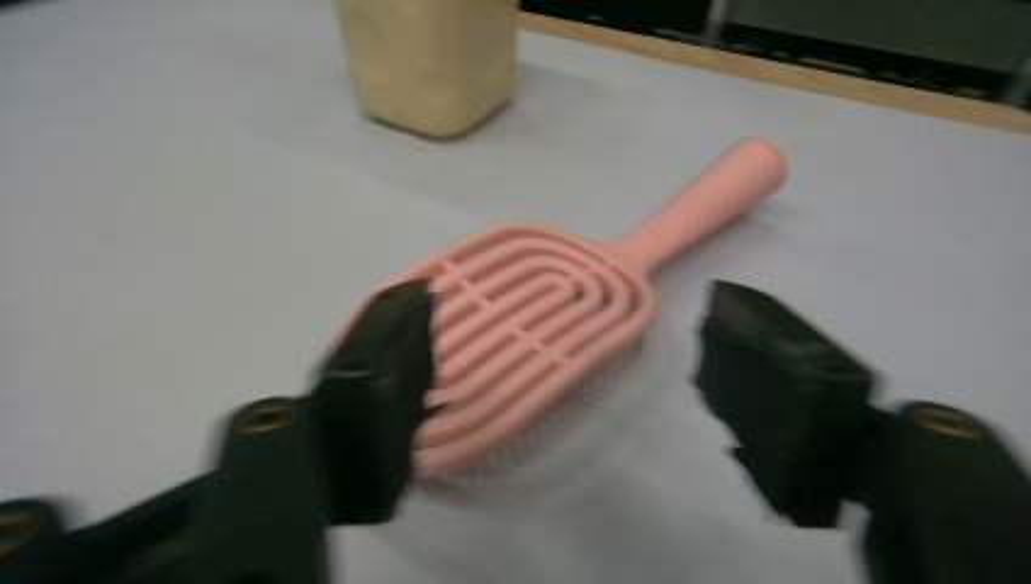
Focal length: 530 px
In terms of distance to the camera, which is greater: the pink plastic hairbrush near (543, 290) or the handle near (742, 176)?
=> handle
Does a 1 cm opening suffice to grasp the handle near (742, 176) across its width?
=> no
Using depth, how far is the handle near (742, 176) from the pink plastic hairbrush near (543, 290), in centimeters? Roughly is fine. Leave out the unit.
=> 12
